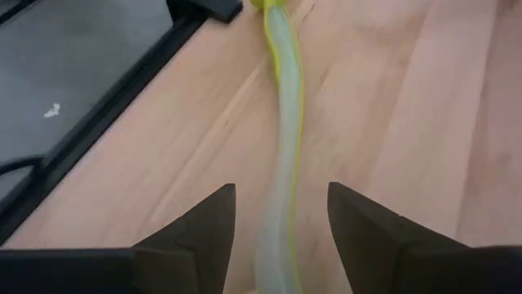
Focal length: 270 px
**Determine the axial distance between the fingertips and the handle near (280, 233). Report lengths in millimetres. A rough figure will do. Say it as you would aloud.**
nine millimetres

